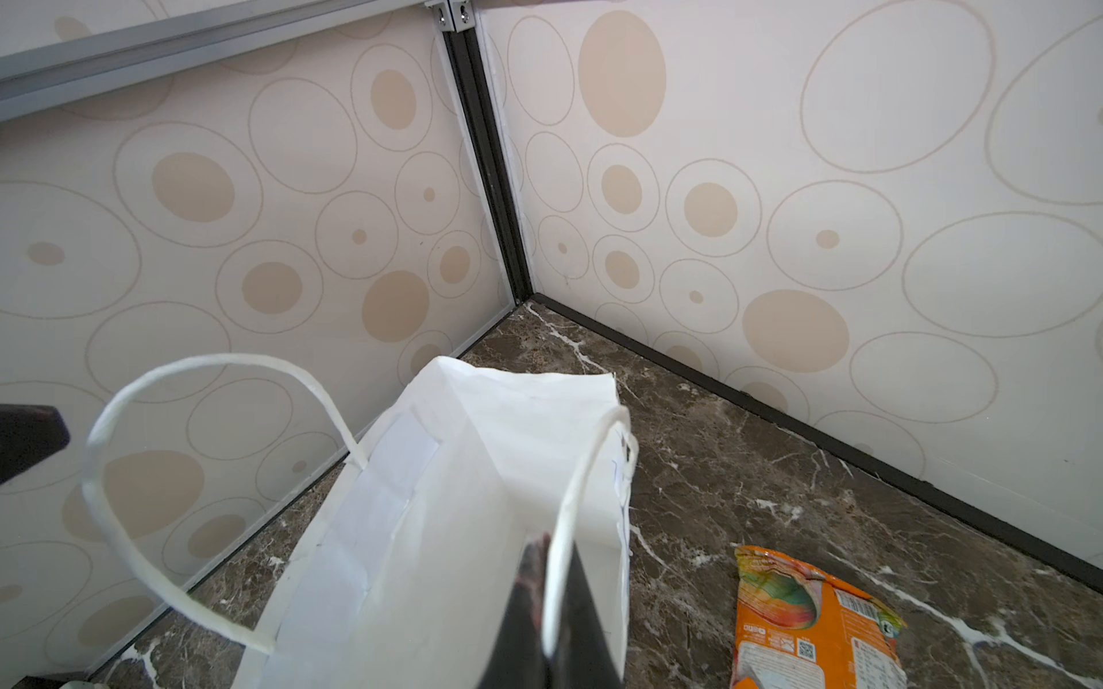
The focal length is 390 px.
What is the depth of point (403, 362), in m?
0.618
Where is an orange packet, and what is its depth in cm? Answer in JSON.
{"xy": [817, 620], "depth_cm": 30.8}
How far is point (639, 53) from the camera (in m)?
0.369
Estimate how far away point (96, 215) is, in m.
0.325
